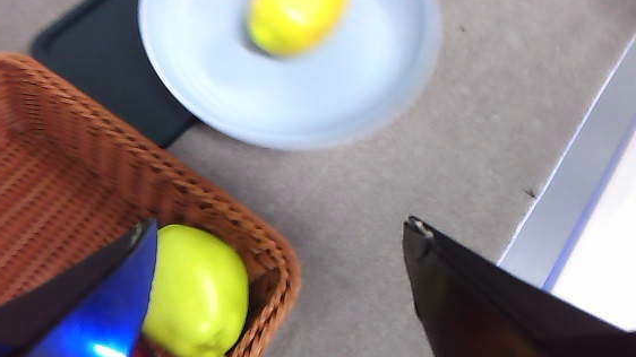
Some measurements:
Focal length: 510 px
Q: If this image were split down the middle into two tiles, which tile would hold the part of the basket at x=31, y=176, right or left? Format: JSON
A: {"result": "left"}
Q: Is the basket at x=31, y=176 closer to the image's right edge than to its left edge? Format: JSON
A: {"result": "no"}
